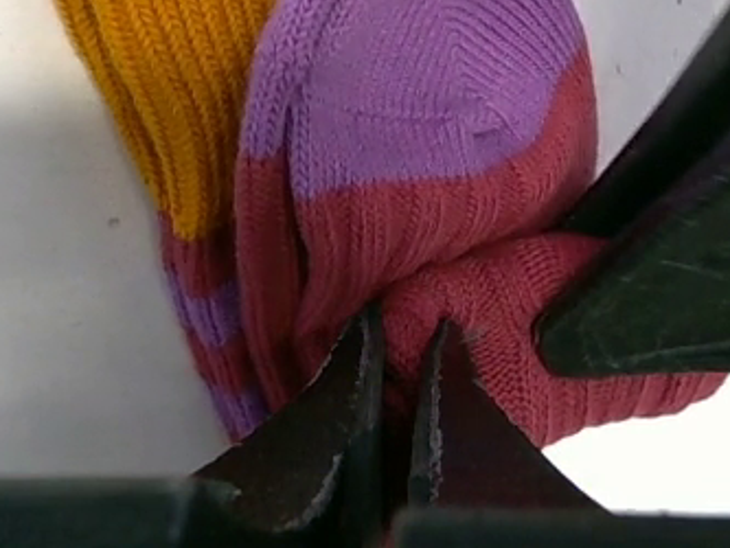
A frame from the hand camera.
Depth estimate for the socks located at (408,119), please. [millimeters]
Maybe 134 mm.
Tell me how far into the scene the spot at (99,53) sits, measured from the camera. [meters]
Somewhere near 0.124 m.
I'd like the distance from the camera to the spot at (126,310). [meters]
0.138 m.
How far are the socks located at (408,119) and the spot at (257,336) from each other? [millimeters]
41 mm or so.
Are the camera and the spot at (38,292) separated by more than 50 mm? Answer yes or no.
yes
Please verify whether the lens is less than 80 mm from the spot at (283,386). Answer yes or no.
no
